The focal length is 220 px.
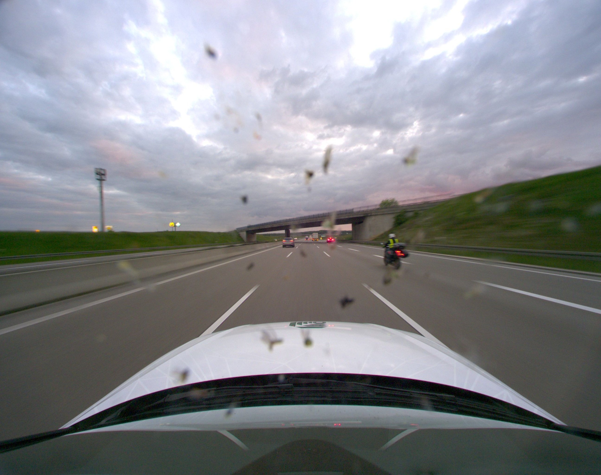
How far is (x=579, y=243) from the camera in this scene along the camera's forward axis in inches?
476

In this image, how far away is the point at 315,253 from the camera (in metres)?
20.9

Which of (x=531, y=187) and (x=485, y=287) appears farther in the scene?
(x=531, y=187)

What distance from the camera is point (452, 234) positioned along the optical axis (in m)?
23.6

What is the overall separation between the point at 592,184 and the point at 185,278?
26.3m

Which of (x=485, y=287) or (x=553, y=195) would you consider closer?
(x=485, y=287)

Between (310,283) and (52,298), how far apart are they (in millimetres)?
6713

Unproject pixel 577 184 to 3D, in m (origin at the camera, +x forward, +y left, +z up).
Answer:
(16.62, -20.12, 3.73)

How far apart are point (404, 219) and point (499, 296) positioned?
39443 millimetres

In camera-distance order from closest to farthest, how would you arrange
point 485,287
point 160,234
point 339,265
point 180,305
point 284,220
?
point 180,305, point 485,287, point 339,265, point 160,234, point 284,220

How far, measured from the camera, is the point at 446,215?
1172 inches

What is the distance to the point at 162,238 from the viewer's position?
50555mm

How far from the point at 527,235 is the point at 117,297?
22659 mm

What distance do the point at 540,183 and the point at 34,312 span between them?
32126 mm

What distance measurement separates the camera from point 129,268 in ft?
27.5

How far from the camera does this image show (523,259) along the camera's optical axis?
12.3m

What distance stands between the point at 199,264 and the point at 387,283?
1080 cm

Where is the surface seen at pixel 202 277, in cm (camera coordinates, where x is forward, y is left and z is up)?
(872, 397, -159)

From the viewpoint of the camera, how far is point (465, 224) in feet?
77.3

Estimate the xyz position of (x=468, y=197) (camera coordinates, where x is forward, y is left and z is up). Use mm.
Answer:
(30883, -22450, 5307)

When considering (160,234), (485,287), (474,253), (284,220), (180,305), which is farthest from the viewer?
(284,220)

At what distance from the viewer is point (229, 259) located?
53.6 feet

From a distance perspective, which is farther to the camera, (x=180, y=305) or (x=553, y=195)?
(x=553, y=195)
